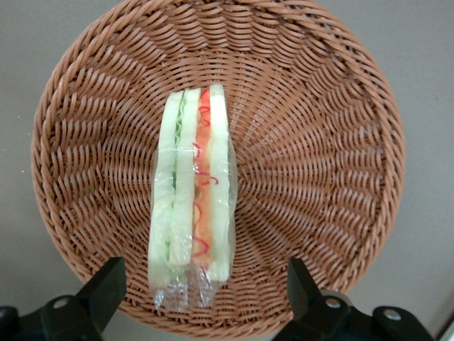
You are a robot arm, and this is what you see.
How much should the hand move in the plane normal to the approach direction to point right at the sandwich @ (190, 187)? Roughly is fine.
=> The gripper should go 1 centimetre left and 4 centimetres up.
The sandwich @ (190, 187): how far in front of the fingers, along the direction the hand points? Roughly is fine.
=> Something like 2 centimetres.
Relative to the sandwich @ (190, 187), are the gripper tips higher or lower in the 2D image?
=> In the 2D image, the gripper tips appear lower than the sandwich @ (190, 187).
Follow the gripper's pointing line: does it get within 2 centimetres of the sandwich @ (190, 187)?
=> No
